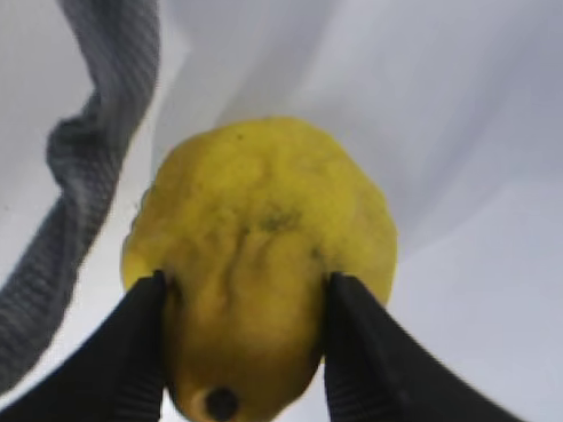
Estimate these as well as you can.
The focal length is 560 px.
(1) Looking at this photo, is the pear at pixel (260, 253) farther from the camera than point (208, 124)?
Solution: no
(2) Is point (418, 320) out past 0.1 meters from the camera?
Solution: yes
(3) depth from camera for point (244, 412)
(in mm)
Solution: 106
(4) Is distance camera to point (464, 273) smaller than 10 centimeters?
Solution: no
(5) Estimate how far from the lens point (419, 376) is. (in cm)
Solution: 8.2
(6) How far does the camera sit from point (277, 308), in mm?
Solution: 107
